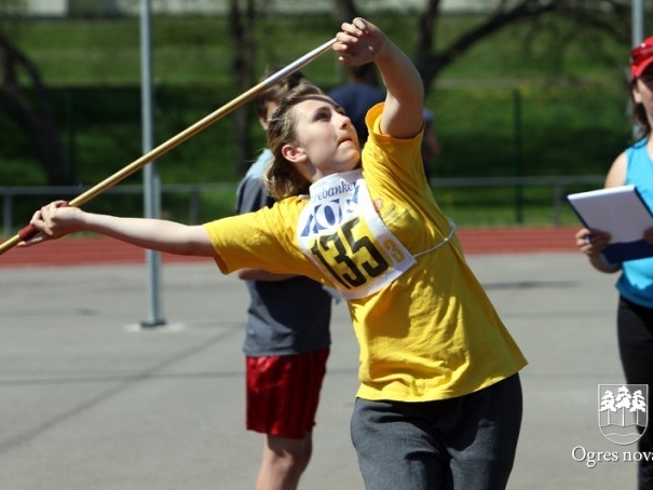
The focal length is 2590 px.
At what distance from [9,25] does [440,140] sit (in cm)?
851

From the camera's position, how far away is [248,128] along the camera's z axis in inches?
1783

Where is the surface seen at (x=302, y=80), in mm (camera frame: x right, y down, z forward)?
(-84, -582, 9149)

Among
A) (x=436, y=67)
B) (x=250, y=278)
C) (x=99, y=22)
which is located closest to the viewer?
(x=250, y=278)

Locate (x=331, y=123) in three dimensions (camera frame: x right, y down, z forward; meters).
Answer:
(0.01, -0.33, 7.02)

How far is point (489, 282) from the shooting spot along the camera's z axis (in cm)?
2456

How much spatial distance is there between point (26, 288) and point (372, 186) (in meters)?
19.3

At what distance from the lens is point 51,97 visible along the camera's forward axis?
5277 cm

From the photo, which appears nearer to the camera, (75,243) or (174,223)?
(174,223)

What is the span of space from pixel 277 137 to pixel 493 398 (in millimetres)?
1035

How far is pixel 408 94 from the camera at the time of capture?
21.8ft

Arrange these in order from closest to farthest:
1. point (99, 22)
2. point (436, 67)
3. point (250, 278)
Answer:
1. point (250, 278)
2. point (436, 67)
3. point (99, 22)

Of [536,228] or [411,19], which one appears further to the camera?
[411,19]

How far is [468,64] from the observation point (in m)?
63.7

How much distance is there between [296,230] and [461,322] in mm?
556

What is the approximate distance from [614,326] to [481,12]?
3744 centimetres

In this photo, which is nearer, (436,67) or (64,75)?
(436,67)

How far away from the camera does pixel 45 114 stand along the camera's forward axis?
44.8 m

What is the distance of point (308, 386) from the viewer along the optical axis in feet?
30.8

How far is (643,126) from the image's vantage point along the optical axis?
31.4 ft

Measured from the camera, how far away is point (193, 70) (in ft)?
194

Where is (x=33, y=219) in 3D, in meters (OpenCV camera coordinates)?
(-0.81, -0.07, 7.14)

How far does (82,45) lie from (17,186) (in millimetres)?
23829
